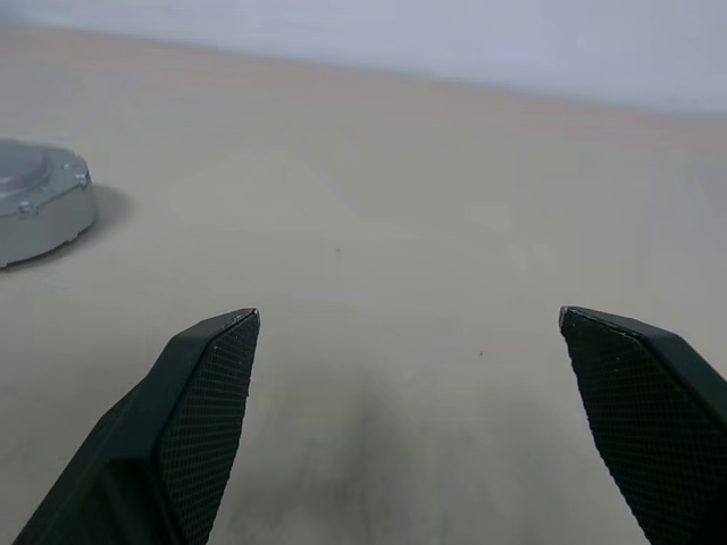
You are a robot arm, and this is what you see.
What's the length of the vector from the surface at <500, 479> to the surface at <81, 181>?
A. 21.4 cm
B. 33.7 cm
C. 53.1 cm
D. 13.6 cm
A. 21.4 cm
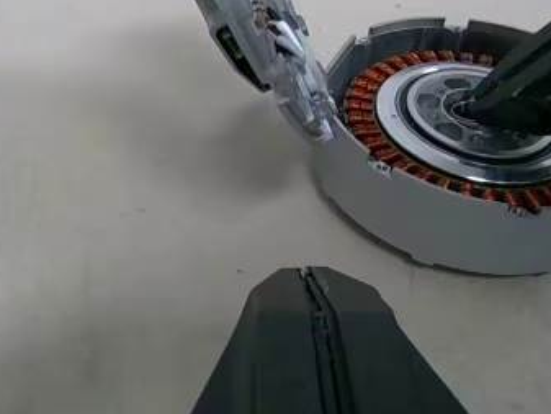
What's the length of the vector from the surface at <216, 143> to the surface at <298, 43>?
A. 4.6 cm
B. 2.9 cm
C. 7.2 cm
A. 4.6 cm
